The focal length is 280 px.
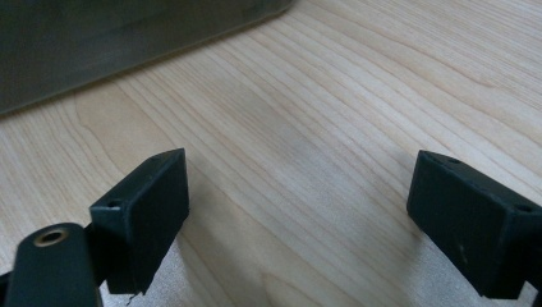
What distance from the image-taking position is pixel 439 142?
0.113m

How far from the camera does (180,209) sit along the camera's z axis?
8.4cm

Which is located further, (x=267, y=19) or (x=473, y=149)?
(x=267, y=19)

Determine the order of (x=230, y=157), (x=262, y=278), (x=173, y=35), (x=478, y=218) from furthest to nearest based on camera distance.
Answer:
(x=173, y=35)
(x=230, y=157)
(x=262, y=278)
(x=478, y=218)

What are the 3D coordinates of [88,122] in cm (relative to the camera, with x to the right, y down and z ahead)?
(-7.9, -1.3, 12.0)

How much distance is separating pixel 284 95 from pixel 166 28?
6.5 cm

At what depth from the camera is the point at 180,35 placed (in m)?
0.136

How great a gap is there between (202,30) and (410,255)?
0.440ft

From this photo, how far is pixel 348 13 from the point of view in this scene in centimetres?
15.1

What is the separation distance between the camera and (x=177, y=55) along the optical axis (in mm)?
137

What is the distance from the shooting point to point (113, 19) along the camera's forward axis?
0.118 m

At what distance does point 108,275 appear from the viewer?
62 millimetres

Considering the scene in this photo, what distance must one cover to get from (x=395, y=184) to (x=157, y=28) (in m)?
0.125

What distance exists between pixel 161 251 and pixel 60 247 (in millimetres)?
23

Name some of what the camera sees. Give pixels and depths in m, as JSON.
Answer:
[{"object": "box", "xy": [96, 44], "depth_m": 0.121}]

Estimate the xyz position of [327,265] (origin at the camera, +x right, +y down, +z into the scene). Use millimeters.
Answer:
(19, 37, 92)

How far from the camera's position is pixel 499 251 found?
6.0 cm

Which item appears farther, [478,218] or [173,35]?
[173,35]
